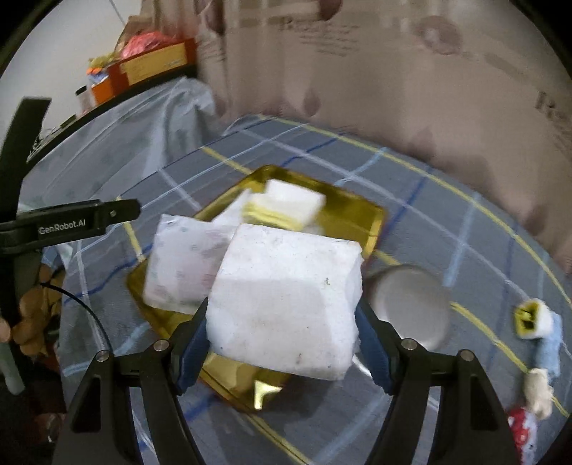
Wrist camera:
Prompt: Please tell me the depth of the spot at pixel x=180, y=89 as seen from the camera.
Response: 60.8 centimeters

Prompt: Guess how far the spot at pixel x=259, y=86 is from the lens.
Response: 48.1 centimeters

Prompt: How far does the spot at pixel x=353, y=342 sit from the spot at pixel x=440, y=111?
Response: 39.5 centimeters

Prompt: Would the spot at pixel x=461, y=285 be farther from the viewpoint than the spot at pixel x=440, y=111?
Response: No

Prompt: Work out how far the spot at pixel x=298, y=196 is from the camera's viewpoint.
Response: 22.4 centimeters

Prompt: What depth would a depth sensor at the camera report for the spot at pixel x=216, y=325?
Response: 9.0 centimeters

